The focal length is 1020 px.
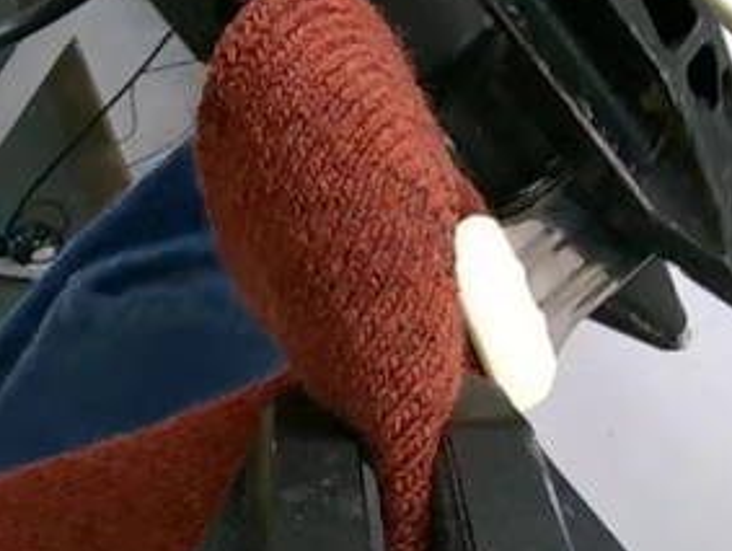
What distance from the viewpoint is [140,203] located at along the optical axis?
198 millimetres

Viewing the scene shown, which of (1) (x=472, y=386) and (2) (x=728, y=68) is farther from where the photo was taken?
(2) (x=728, y=68)

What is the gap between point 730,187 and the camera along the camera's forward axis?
127mm

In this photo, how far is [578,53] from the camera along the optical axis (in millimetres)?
117

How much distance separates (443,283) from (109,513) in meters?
0.048

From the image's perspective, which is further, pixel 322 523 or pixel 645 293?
pixel 645 293

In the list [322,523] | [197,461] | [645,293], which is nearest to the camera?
[322,523]

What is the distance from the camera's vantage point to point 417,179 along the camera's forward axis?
3.09 inches

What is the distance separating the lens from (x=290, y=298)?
77mm

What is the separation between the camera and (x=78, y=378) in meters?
0.201

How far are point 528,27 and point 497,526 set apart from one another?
66 mm

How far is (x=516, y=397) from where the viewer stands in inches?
4.04

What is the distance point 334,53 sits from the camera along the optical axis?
0.260 ft

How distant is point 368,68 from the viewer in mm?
81

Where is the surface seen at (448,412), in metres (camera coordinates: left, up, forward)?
(-0.006, -0.011, 0.079)

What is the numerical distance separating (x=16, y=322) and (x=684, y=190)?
0.157m

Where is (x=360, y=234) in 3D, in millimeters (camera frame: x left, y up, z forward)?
(1, 3, 76)

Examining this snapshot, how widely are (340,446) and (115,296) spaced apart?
130 mm

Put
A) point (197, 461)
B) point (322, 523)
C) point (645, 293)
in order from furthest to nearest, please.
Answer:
point (645, 293) → point (197, 461) → point (322, 523)

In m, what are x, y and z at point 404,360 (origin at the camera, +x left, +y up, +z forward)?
(-0.003, -0.006, 0.076)

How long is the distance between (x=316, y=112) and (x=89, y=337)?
5.29 inches

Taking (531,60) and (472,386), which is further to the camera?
(531,60)

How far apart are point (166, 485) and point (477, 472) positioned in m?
0.041
